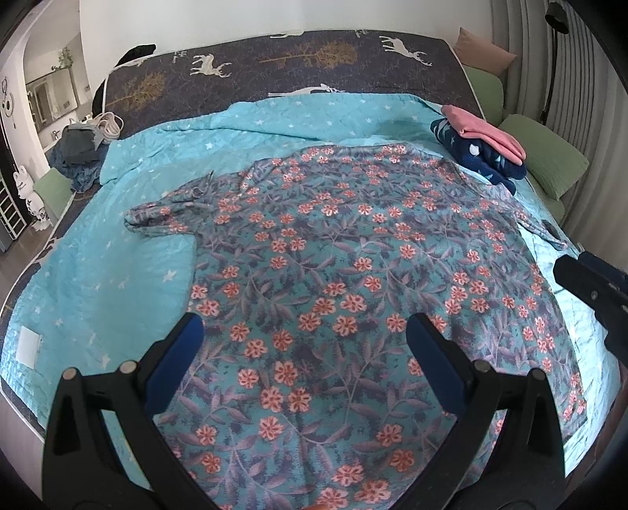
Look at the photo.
I'd like to know the distance between point <145, 346> and point <439, 368>. Use millimetres.

About 254 mm apart.

What depth would a depth sensor at the camera report for point <145, 346> in millimetres?

Its depth is about 196 mm.

Work out whether point <371, 65> or point <126, 359> is the more distant one.

Point <371, 65> is the farther one.

Tell me the distance between the camera and point <439, 368>. Use millimetres.

It's about 73 mm away.

Point <232, 112> is less than 1000 mm from camera, true? Answer yes or no.

Yes.

What distance is there between point <484, 173> and point <371, 65> in millimetres?

782 mm or so.

Of point <498, 307> and point <484, 173>, which sits deeper in the scene?

Point <484, 173> lies farther out.

How far apart, point to point, are point <232, 112> and point <498, 307> in millimetres?

My estimate is 923 mm.

